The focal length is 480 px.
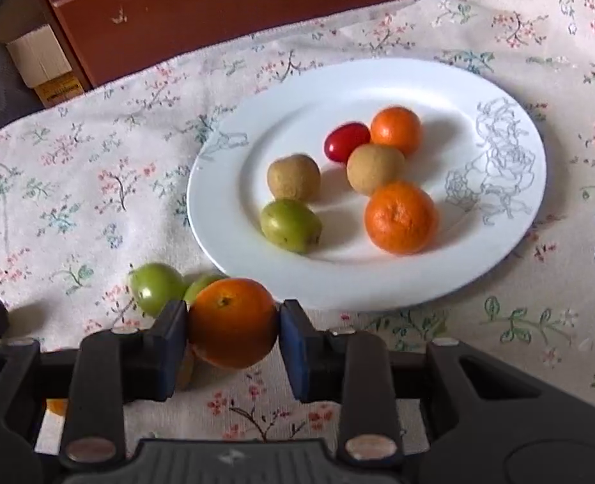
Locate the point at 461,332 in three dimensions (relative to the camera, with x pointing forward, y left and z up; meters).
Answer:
(0.193, -0.070, -0.039)

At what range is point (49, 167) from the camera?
364mm

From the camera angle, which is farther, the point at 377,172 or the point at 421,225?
the point at 377,172

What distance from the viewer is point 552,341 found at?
0.582 feet

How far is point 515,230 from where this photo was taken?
205mm

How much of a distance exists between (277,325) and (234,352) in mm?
15

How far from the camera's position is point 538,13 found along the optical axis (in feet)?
1.087

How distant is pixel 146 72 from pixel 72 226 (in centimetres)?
18.8

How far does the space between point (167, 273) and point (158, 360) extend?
130mm

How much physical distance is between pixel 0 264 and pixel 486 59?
378mm

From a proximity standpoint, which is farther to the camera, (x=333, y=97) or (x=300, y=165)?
(x=333, y=97)

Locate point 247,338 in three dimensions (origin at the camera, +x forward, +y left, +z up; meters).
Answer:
(0.135, 0.014, -0.028)

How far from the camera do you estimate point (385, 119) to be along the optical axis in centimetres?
25.4

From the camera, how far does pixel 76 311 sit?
9.82 inches

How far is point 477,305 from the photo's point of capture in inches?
7.85

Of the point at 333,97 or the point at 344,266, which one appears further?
the point at 333,97

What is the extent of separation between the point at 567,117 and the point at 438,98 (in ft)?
0.290

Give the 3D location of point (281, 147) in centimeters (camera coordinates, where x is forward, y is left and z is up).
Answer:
(29.5, 1.0, 5.9)

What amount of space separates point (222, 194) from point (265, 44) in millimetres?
186

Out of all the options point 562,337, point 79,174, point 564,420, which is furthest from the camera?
point 79,174

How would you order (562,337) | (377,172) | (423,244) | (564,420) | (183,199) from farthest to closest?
(183,199)
(377,172)
(423,244)
(562,337)
(564,420)

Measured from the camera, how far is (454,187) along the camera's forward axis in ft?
0.796

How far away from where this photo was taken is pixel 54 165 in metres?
0.362
